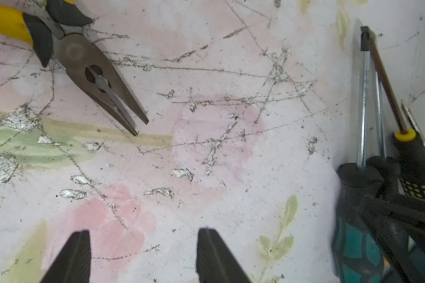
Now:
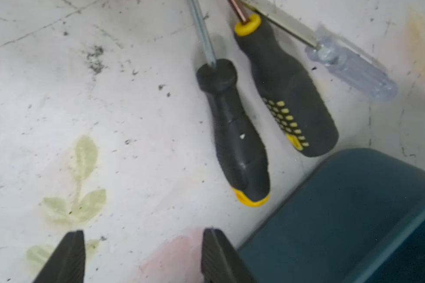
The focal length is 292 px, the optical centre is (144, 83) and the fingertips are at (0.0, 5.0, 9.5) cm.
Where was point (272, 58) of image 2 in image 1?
[421, 156]
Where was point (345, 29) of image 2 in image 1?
out of view
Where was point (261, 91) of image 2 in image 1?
[407, 177]
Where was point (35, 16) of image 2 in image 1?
[291, 114]
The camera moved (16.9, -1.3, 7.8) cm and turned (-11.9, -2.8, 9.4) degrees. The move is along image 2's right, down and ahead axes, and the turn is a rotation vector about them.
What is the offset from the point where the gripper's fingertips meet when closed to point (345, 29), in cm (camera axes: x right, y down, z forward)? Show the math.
Same point in image 1: out of view, so can't triangulate
Depth by eye ≈ 18.5 cm
Right of the camera ≈ 12.8 cm
Down from the camera ≈ -3.2 cm
Offset = (right, down, depth) − fingertips = (12.8, -3.2, 18.5) − (0.0, 5.0, 9.5) = (12.8, -8.2, 9.0) cm
Between the fingers? no
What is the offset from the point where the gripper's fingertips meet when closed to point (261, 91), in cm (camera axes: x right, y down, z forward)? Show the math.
Same point in image 1: (407, 177)
Lens distortion: small
Without the rotation = (407, 177) rotated by (11.9, 2.8, -9.4) degrees = (433, 71)
Parallax in x = 433 − 261 = 172 px
Pixels from centre = 433 − 144 = 289 px
Depth = (focal length × move right − pixels from centre × move ahead) / parallax = (292 × 16.9 − 289 × 7.8) / 172 = (4934.8 − 2254.2) / 172 = 2680.6 / 172 = 15.6 cm
Right of the camera = (x − centre x) × depth / focal length = (261 − 144) × 15.6 / 292 = 6.3 cm
Down from the camera = (y − centre y) × depth / focal length = (91 − 83) × 15.6 / 292 = 0.4 cm
Offset = (right, down, depth) − fingertips = (6.3, 0.4, 15.6) − (0.0, 5.0, 9.5) = (6.3, -4.6, 6.1) cm
Between the fingers? no
